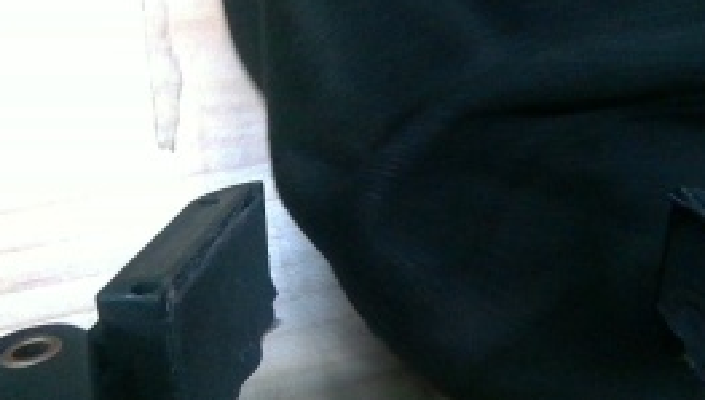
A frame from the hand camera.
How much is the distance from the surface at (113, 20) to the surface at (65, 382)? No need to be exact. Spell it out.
fourteen centimetres
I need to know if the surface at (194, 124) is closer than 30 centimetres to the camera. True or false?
true
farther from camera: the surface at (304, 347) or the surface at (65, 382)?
the surface at (304, 347)
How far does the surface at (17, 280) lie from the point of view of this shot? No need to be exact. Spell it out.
fifteen centimetres
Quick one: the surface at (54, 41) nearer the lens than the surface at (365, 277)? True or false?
false
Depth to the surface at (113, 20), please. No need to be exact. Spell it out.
eighteen centimetres
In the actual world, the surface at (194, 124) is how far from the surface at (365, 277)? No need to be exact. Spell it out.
seven centimetres
